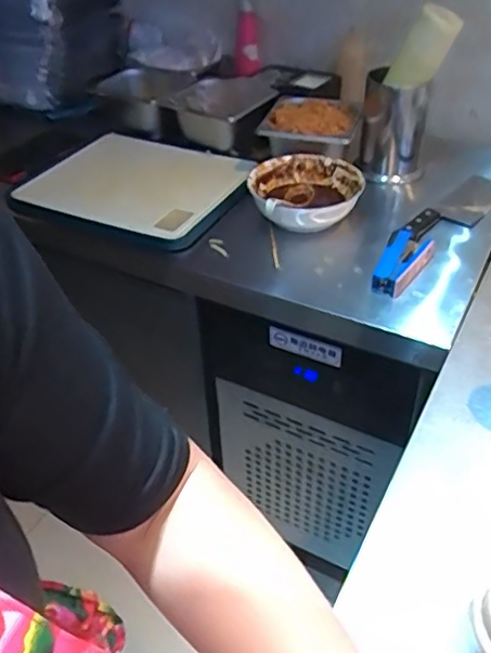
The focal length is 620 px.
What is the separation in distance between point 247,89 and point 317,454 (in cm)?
63.6

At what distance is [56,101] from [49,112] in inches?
2.96

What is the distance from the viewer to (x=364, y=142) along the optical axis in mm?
1033

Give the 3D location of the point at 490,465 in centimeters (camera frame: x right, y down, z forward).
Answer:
(24.7, 13.9, 62.6)

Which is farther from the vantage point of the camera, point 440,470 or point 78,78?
point 78,78

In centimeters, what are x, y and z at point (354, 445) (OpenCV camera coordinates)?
(16.9, 18.4, 95.7)

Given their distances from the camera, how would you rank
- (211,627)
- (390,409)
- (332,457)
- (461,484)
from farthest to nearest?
(332,457), (390,409), (461,484), (211,627)

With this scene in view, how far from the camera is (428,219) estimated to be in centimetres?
94.4

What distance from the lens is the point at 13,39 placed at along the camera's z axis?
118.9 centimetres

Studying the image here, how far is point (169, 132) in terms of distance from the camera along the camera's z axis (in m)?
1.14

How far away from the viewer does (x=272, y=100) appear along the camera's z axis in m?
1.07

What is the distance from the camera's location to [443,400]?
2.245 ft

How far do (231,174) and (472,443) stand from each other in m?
0.65

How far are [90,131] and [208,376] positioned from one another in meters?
0.61

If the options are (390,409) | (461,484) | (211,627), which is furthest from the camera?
(390,409)

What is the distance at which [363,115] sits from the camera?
99.8 centimetres

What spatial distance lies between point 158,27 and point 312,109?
18.83 inches

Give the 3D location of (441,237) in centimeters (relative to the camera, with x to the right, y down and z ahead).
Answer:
(29.4, -13.3, 91.8)

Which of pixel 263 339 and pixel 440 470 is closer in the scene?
pixel 440 470

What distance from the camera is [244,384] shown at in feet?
3.25

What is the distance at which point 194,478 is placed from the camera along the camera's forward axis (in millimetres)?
372

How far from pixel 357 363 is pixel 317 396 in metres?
0.12

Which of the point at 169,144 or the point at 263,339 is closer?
the point at 263,339
